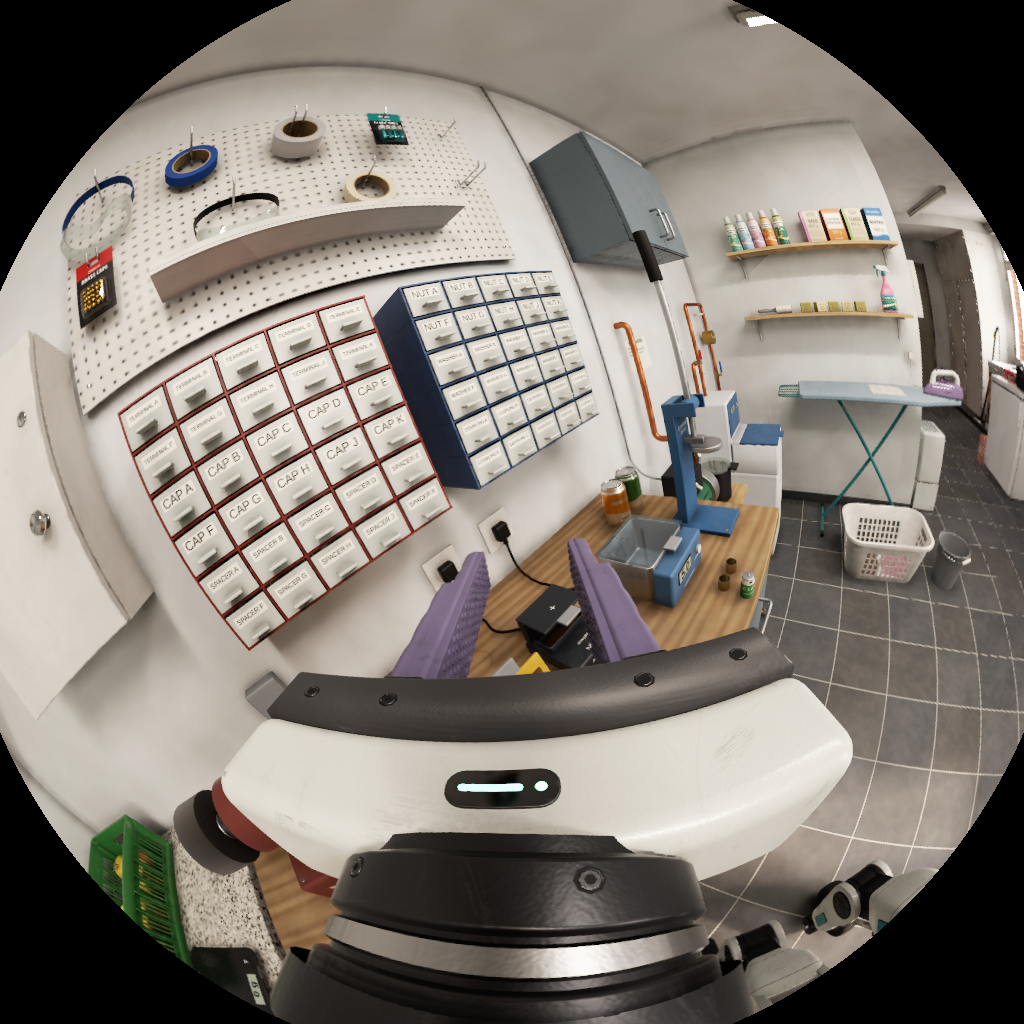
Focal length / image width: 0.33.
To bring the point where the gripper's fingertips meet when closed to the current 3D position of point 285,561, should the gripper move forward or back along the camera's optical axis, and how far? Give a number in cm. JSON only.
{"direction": "forward", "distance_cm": 15.7}

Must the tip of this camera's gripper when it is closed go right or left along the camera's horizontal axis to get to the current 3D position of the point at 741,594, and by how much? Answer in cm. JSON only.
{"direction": "right", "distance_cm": 39.6}

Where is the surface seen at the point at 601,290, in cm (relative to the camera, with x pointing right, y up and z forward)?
(31.8, 78.8, 98.7)

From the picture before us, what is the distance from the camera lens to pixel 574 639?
1.748 ft

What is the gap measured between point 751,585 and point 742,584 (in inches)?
0.67

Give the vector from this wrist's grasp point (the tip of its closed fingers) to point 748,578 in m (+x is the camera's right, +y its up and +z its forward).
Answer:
(0.391, -0.081, 0.259)

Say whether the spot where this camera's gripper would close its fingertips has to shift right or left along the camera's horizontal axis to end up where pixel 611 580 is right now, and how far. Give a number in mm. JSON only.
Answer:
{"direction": "right", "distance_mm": 32}

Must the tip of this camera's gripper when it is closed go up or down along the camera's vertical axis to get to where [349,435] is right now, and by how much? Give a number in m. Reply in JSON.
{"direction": "up", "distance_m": 0.138}

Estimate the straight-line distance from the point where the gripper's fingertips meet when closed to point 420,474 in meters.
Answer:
0.324

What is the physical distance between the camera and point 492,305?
548 millimetres

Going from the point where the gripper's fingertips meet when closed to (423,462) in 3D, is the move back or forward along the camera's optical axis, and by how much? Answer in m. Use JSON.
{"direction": "forward", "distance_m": 0.298}

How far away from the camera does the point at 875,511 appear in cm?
108.0

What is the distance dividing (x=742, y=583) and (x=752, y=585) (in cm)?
1.9

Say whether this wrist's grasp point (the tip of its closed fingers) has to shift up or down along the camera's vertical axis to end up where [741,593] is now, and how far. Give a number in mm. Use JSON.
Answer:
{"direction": "down", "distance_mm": 112}

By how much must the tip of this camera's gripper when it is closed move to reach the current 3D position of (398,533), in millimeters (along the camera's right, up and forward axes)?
(-176, 0, 265)

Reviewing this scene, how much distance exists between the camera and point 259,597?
354mm

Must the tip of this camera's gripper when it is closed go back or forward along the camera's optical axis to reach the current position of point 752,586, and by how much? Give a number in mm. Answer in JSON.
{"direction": "forward", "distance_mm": 261}

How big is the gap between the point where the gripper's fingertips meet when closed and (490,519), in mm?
566

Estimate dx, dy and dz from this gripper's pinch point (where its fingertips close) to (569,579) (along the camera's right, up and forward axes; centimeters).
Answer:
(11.7, -11.8, 52.2)

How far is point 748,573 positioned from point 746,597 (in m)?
0.046
